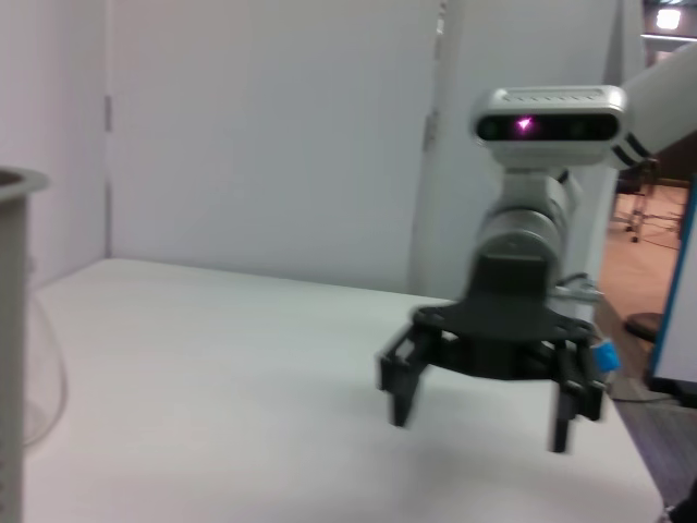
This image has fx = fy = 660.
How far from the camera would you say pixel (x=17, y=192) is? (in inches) I'd estimate 9.9 in.
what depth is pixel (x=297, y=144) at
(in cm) That's 82.6 cm.
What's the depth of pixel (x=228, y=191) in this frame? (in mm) Pixel (x=228, y=191) sits about 848 mm away.
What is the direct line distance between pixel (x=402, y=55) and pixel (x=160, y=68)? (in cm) ~29.4 cm
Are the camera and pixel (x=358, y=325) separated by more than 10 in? yes
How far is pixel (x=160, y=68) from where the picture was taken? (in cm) About 81.4 cm from the camera.
